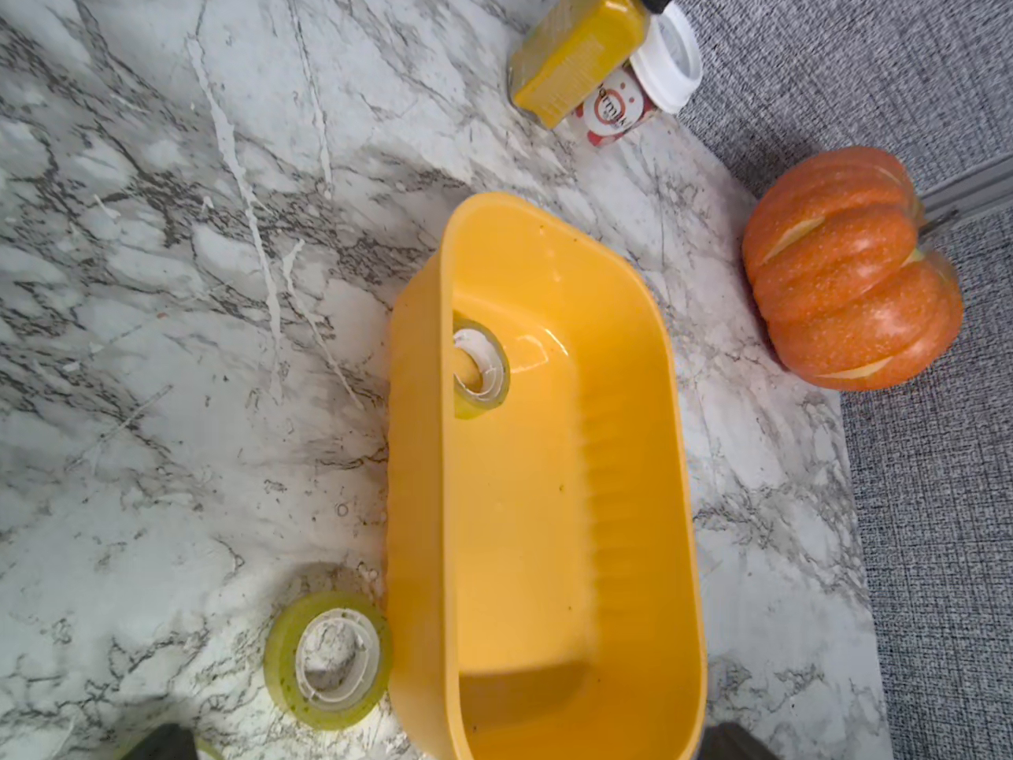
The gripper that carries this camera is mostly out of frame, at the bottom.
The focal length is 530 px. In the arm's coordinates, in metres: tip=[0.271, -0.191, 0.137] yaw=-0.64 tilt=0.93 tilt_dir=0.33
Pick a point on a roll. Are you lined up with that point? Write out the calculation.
Roll: at (330, 614)
Where the gripper would land if lowered straight down: (228, 672)
Error right in the picture ≈ 0.031 m
Error up in the picture ≈ 0.018 m
Picture right, in the arm's axes = (cos(yaw), sin(yaw)) = (cos(-0.64), sin(-0.64)) = (0.802, -0.597)
Picture up, in the arm's axes = (-sin(yaw), cos(yaw)) = (0.597, 0.802)
Move = error right · picture right + error up · picture up = 0.031 · (0.802, -0.597) + 0.018 · (0.597, 0.802) = (0.036, -0.004) m
Goal = tip + move = (0.271, -0.191) + (0.036, -0.004) = (0.307, -0.195) m
Distance to move = √(0.036² + (-0.004)²) = 0.036 m
Lined up (within 0.02 m)? 0.036 ≥ 0.02, so no
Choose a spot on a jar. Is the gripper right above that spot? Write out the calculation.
Jar: at (655, 79)
Where the gripper would land if lowered straight down: (228, 672)
Error right in the picture ≈ 0.213 m
Error up in the picture ≈ 0.323 m
Picture right, in the arm's axes = (cos(yaw), sin(yaw)) = (cos(-0.64), sin(-0.64)) = (0.802, -0.597)
Picture up, in the arm's axes = (-sin(yaw), cos(yaw)) = (0.597, 0.802)
Move = error right · picture right + error up · picture up = 0.213 · (0.802, -0.597) + 0.323 · (0.597, 0.802) = (0.364, 0.132) m
Goal = tip + move = (0.271, -0.191) + (0.364, 0.132) = (0.635, -0.059) m
Distance to move = √(0.364² + 0.132²) = 0.387 m
Lined up (within 0.02 m)? 0.387 ≥ 0.02, so no
